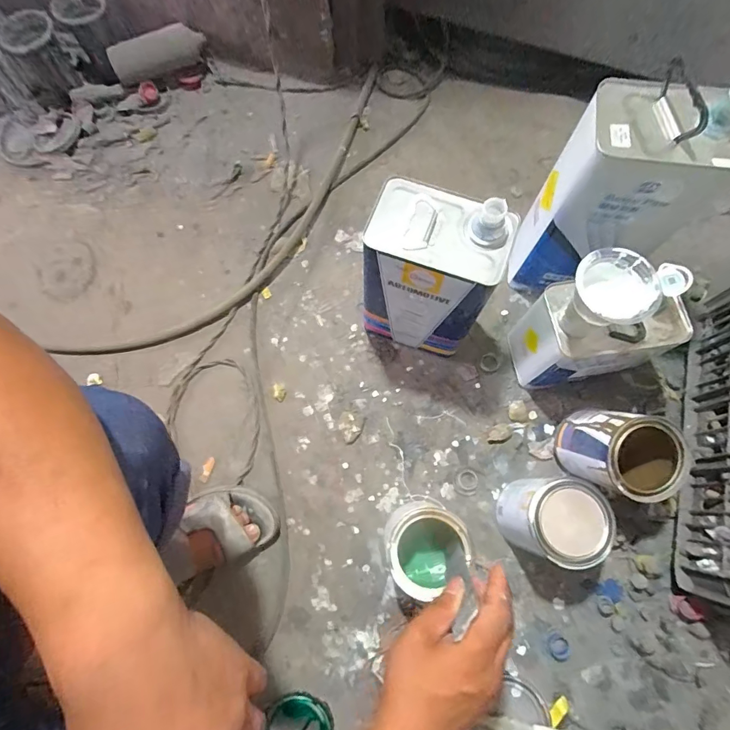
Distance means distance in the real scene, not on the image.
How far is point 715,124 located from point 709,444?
42.1 centimetres

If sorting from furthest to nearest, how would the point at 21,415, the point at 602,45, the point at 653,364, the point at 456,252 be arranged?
the point at 602,45, the point at 653,364, the point at 456,252, the point at 21,415

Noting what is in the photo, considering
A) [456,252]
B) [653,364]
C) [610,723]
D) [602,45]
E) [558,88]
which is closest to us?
[456,252]

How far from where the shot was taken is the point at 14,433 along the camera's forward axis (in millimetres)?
205

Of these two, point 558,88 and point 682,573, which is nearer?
point 682,573

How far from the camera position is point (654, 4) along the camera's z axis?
28.24 inches

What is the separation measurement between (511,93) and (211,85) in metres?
0.64

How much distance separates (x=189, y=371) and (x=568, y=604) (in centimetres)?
69.6

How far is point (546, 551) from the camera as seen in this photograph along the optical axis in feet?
1.70

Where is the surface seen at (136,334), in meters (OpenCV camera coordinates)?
(-0.392, -0.052, 0.720)

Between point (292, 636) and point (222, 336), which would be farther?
point (222, 336)

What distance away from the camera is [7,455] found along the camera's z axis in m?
0.20

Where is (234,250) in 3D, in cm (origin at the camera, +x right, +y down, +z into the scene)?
(-23.9, -20.9, 77.8)

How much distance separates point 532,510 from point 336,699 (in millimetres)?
389

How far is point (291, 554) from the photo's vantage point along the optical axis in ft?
2.08

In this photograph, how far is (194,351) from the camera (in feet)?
2.38

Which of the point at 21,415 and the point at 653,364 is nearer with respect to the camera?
the point at 21,415

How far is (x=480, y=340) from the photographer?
2.419 ft

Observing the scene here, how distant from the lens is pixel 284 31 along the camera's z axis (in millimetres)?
799

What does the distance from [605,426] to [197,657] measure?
0.54 meters

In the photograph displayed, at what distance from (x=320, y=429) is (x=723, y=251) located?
0.83 metres

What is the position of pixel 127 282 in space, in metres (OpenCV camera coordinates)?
(-0.414, -0.143, 0.735)

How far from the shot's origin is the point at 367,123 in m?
0.87
